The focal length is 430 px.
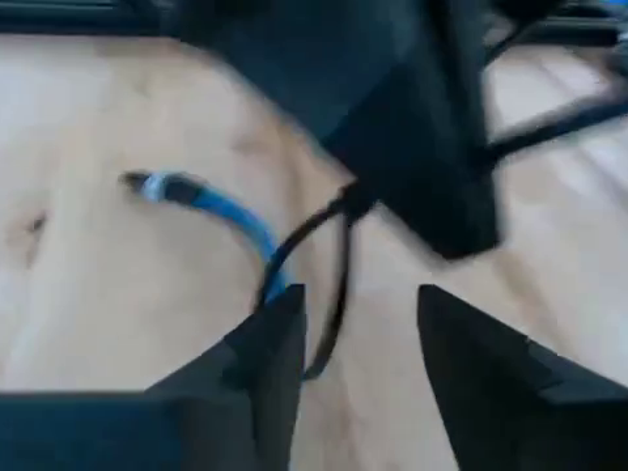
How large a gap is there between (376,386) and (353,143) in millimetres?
122

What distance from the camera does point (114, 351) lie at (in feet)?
0.566

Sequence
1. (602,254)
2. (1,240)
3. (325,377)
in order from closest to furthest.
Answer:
1. (325,377)
2. (1,240)
3. (602,254)

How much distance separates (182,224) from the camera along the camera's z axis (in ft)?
0.734

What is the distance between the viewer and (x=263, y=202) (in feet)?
0.796

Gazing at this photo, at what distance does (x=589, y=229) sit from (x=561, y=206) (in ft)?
0.073

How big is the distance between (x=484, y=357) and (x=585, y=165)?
0.960ft

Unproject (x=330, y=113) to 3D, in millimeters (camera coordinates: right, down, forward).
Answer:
(3, -23, 80)

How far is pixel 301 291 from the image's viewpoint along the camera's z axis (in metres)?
0.097

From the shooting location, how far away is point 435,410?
0.166m

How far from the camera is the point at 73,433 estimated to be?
0.117 ft

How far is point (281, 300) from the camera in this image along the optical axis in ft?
0.302

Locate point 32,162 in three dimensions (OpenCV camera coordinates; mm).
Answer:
(-162, -42, 246)

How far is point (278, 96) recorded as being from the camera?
0.084 m

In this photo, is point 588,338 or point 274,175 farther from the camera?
point 274,175

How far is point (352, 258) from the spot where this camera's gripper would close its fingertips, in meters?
0.109

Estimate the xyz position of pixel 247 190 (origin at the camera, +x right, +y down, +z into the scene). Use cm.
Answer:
(-3.8, -2.6, 24.9)

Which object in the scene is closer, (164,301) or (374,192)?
(374,192)

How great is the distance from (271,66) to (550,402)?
0.073 metres

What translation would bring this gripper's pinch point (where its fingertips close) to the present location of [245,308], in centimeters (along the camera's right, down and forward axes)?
(-4.4, 1.4, 8.4)

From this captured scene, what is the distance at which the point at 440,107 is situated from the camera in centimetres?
7.4

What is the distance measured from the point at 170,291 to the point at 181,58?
234 mm

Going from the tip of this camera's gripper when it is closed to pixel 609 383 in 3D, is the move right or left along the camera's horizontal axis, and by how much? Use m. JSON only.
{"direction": "right", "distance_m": 0.029}

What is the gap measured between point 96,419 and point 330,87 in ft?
0.210

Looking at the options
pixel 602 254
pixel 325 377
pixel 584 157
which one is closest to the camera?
pixel 325 377

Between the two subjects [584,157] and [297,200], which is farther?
[584,157]

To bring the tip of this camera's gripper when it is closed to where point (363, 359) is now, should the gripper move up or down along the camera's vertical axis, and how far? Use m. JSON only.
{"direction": "down", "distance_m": 0.034}
